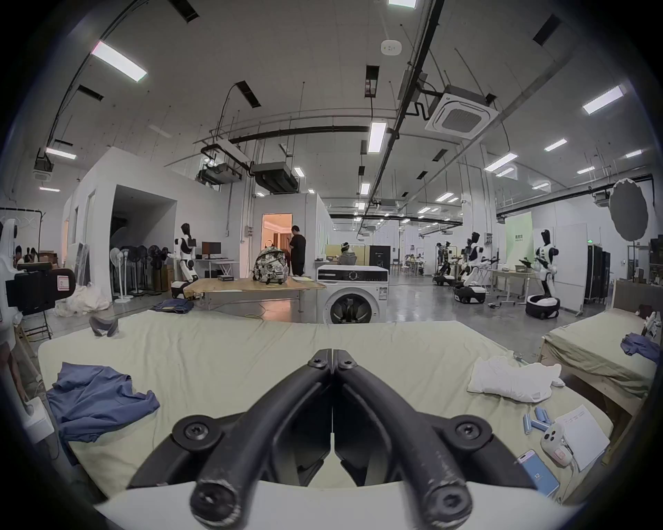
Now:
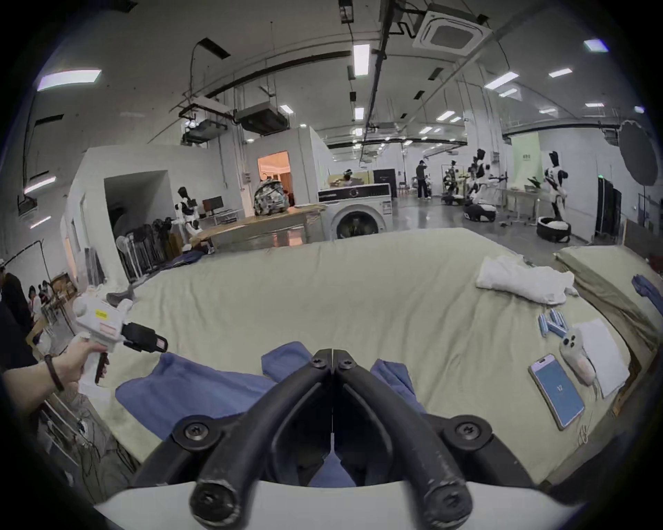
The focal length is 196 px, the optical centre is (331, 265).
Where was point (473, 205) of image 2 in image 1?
[464, 288]
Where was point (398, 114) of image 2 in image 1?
[400, 192]
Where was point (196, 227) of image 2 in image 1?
[190, 267]
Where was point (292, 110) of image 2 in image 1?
[304, 173]
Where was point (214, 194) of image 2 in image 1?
[214, 238]
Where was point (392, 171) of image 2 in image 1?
[387, 248]
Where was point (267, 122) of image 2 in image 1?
[279, 182]
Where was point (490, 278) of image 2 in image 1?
[481, 383]
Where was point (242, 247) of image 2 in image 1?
[235, 310]
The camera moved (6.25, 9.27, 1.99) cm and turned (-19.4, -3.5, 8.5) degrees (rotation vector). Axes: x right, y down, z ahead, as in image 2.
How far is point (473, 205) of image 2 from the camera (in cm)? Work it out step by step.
In image 1: (464, 288)
Lens distortion: too large to triangulate
Estimated depth ≈ 306.5 cm
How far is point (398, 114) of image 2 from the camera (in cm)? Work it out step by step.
In image 1: (400, 192)
Lens distortion: too large to triangulate
Estimated depth ≈ 560.1 cm
